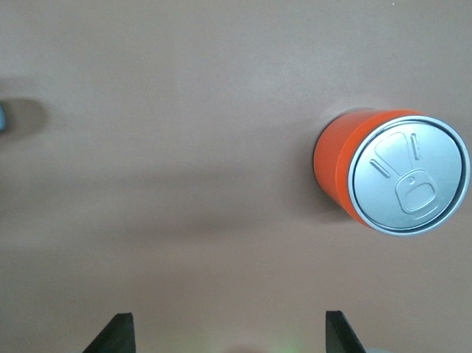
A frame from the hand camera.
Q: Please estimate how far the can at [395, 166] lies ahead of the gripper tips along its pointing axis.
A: 10.7in
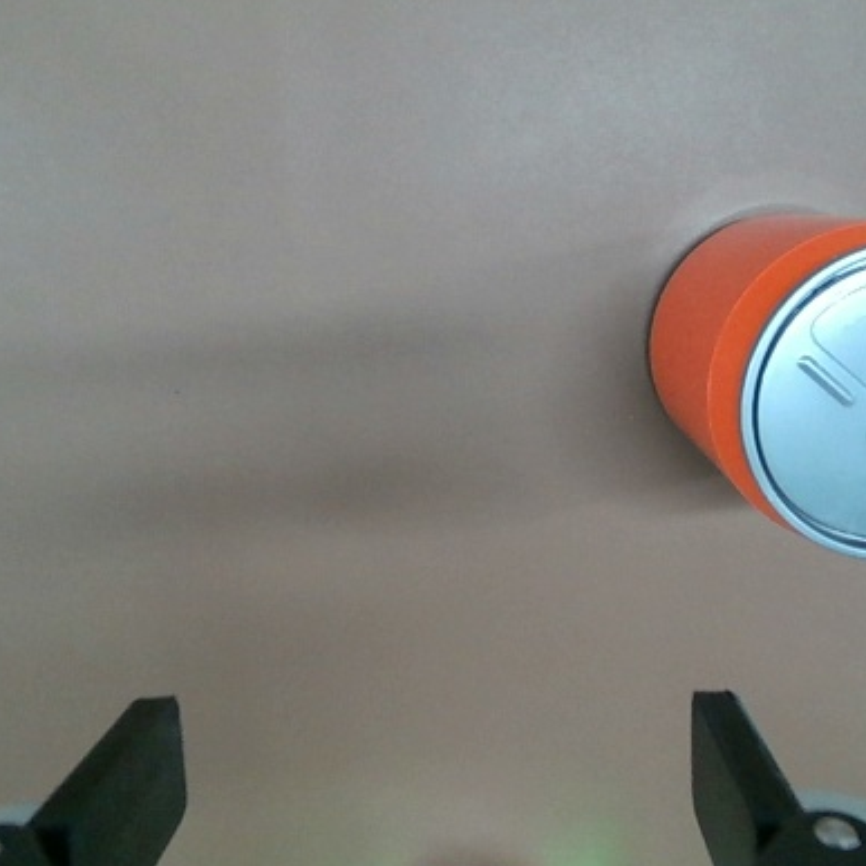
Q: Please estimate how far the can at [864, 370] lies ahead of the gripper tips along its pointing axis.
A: 10.5in
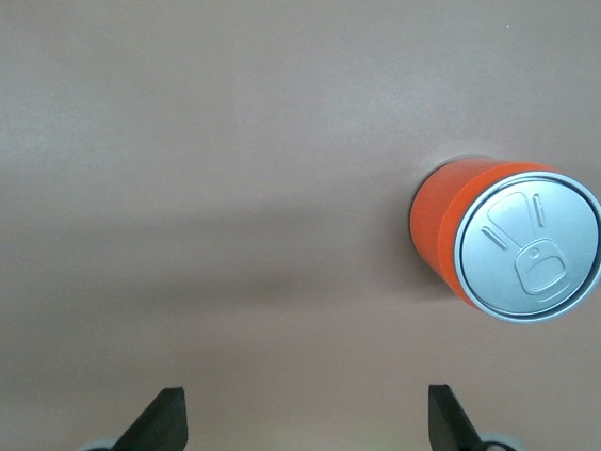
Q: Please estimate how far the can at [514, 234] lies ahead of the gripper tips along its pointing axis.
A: 10.5in
